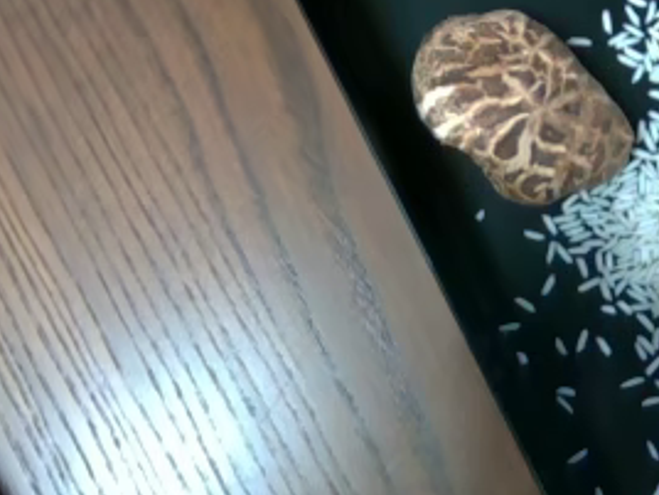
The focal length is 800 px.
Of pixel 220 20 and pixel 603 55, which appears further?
pixel 220 20

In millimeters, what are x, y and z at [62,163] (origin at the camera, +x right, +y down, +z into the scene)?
(-83, -26, 262)

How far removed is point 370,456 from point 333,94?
0.366ft

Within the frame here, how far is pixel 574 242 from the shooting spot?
233mm

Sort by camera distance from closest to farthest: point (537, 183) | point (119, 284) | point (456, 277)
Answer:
point (537, 183), point (456, 277), point (119, 284)

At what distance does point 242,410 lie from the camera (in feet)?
0.82

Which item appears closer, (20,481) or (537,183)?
(537,183)

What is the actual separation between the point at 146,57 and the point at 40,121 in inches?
1.56

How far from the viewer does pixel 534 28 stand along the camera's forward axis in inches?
8.68

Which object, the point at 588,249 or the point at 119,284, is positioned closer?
the point at 588,249

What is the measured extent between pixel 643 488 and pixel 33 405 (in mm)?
193

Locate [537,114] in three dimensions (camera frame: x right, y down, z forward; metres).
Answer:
(0.056, -0.035, 0.214)

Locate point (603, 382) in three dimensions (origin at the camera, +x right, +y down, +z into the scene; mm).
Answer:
(82, 40, 230)

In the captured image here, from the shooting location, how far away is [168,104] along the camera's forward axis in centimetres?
25.8

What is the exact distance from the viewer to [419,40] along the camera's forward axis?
0.24 meters

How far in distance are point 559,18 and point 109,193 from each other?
147 millimetres

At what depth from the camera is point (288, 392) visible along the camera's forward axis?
9.77 inches

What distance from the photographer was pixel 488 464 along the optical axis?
0.24 meters

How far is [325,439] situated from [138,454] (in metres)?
0.06

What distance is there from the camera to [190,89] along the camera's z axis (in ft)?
0.84

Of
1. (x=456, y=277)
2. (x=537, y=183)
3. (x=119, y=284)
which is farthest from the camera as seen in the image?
(x=119, y=284)

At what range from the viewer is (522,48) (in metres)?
0.22

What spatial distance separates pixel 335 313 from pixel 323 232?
2.5 centimetres
